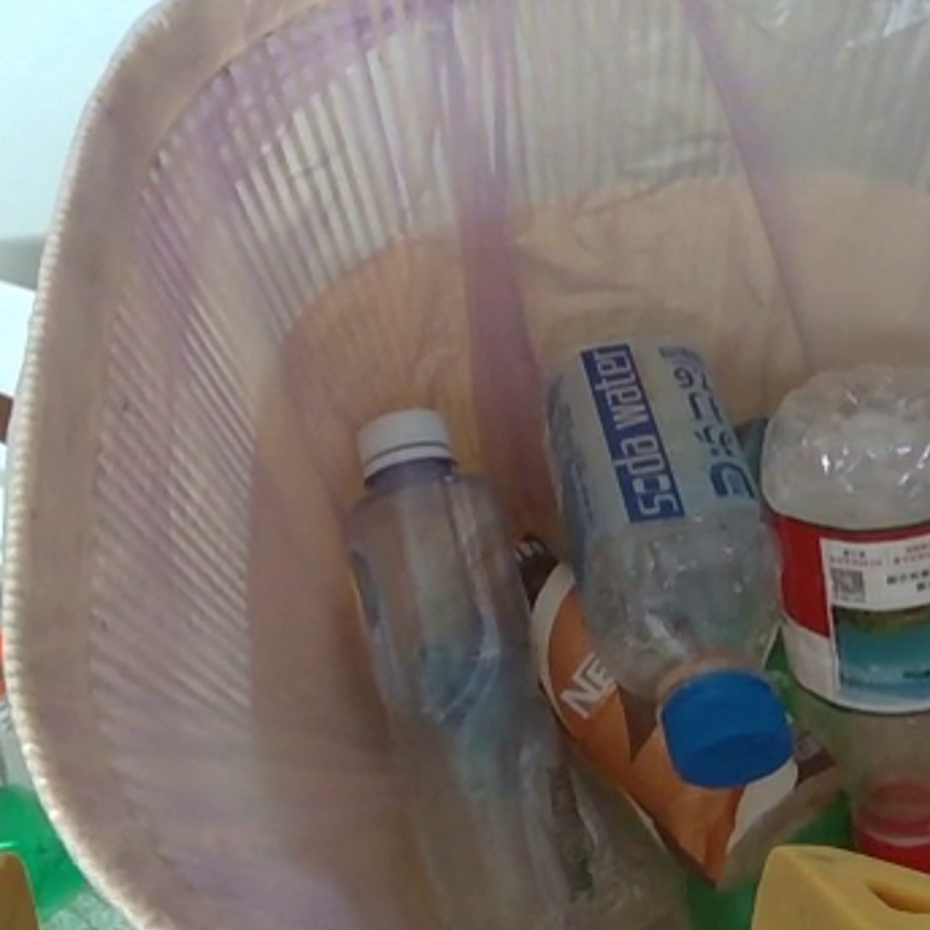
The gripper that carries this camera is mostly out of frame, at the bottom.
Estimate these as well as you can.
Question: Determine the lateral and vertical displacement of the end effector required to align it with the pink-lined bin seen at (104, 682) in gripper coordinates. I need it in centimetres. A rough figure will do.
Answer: Left 5 cm, down 4 cm.

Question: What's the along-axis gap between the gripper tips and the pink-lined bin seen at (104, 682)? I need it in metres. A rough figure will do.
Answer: 0.09 m.

